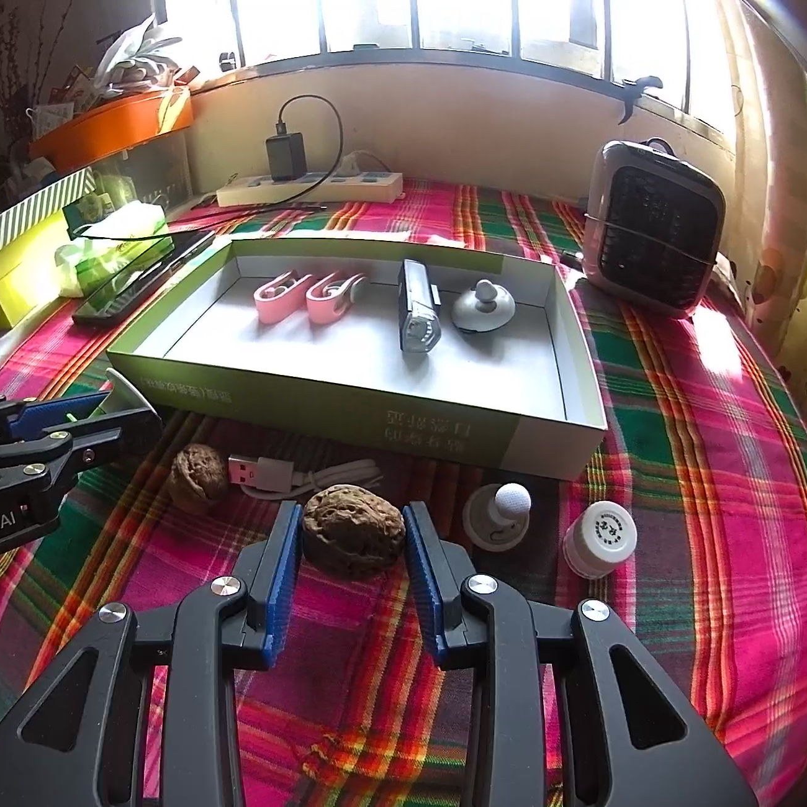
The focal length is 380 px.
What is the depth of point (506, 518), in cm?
11.5
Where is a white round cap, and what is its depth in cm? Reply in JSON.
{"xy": [601, 539], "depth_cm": 11.2}
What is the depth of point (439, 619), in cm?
7.0
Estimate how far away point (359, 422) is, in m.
0.156
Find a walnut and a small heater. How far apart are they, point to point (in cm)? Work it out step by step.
Walnut: at (352, 531), depth ≈ 10.1 cm
Small heater: at (642, 214), depth ≈ 18.8 cm
Offset across the image ≈ 28.0 cm
Depth offset = 18.8 - 10.1 = 8.7 cm
Straight-line distance = sqrt(offset across the image^2 + depth offset^2) = sqrt(28.0^2 + 8.7^2) = 29.3 cm
